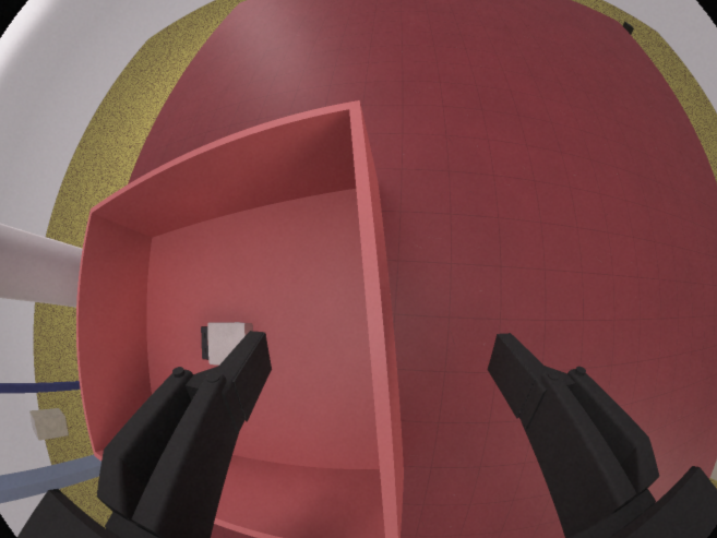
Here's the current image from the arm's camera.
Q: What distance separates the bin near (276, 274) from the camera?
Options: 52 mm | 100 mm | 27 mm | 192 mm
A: 192 mm
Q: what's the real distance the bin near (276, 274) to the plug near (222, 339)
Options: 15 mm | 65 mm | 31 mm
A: 65 mm
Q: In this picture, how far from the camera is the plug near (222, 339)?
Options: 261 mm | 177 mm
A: 177 mm
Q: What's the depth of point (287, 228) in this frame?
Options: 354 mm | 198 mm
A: 198 mm
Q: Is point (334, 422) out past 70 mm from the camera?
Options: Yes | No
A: Yes
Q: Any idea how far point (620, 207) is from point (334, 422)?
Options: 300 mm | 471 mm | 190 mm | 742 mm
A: 300 mm
